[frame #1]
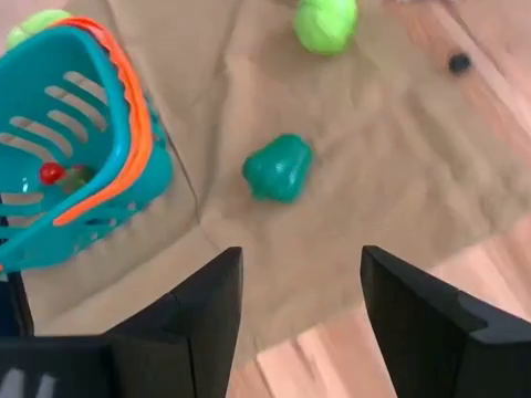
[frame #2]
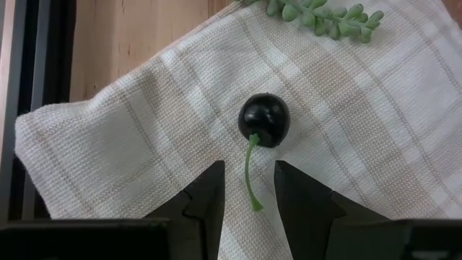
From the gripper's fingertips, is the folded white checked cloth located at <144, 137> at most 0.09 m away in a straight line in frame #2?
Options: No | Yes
Yes
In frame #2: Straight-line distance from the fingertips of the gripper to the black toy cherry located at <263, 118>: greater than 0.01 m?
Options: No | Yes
Yes
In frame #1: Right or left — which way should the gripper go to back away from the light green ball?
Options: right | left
left
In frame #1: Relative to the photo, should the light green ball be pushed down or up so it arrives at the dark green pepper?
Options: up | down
down
